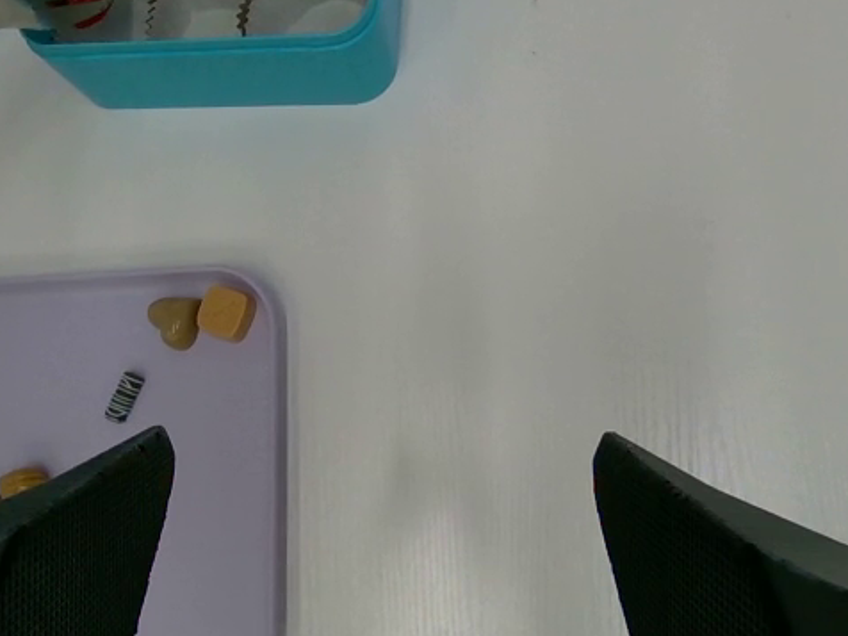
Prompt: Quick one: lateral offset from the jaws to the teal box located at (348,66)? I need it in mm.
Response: left: 20 millimetres

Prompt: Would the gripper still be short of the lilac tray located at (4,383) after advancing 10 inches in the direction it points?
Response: no

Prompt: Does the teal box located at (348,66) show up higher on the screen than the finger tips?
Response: yes

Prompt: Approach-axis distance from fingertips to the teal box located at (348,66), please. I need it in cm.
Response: approx. 24.1 centimetres

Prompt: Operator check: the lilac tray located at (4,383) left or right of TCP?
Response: left

